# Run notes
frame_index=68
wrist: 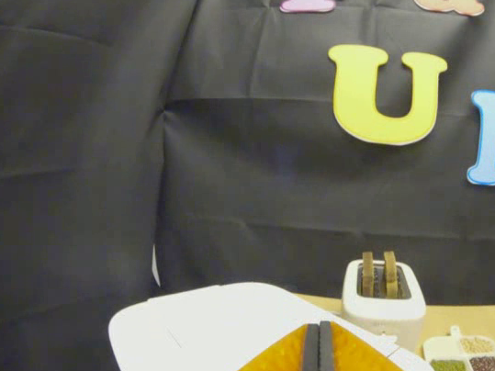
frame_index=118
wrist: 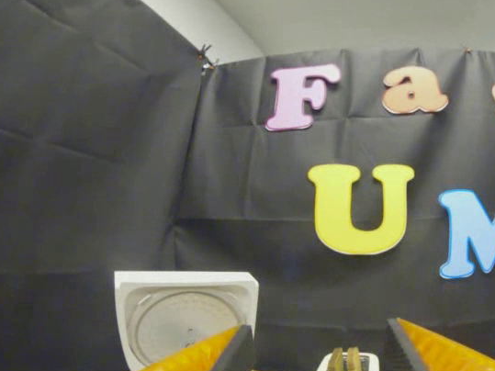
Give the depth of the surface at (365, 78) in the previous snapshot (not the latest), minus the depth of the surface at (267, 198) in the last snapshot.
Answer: -30.6 centimetres
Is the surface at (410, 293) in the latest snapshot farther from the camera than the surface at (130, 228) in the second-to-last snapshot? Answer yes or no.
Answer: No
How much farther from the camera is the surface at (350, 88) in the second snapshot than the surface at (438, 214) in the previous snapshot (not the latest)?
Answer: 35.6 centimetres
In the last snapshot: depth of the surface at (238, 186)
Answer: 111.5 centimetres
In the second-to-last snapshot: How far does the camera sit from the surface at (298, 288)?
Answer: 87.1 centimetres
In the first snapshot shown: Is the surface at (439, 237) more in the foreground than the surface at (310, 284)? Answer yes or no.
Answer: Yes
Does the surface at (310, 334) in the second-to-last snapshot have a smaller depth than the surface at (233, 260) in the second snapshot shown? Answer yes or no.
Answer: Yes
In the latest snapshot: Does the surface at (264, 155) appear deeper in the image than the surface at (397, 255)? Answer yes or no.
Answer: Yes
